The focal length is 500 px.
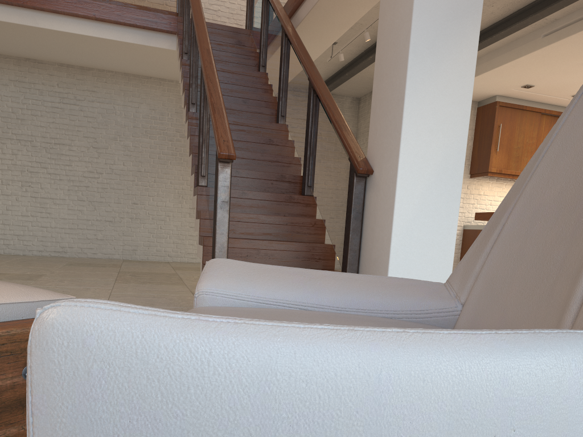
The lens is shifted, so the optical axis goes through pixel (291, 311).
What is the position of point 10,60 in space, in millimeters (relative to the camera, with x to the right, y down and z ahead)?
(-4051, -3620, 7156)

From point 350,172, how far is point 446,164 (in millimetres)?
629

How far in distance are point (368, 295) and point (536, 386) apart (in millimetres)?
725

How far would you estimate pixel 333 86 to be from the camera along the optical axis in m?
7.71

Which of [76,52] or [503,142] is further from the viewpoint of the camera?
[503,142]

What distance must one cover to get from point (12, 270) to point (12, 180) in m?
2.71

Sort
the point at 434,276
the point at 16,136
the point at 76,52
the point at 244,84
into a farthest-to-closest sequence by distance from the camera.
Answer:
1. the point at 16,136
2. the point at 76,52
3. the point at 244,84
4. the point at 434,276

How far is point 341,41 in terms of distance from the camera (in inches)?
247

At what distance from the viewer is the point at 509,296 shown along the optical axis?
0.96 metres

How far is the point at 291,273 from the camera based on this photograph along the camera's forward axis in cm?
131

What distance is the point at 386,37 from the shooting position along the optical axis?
3.05 m

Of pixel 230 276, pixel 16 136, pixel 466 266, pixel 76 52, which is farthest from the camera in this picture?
pixel 16 136

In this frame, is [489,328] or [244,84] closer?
[489,328]

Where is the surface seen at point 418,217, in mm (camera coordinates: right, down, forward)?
(764, -561, 2982)

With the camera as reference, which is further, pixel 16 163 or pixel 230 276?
pixel 16 163

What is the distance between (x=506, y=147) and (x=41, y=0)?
6536 millimetres

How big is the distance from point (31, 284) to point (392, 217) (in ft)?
10.8

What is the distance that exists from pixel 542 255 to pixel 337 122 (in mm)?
2944

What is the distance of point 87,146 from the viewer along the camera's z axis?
763cm

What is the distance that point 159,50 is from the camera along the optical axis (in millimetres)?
6524

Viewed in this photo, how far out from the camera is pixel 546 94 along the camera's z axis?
716cm

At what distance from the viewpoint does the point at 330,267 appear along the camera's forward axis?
378 centimetres

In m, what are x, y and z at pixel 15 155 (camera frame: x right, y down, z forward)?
(-4.10, -2.32, 7.37)
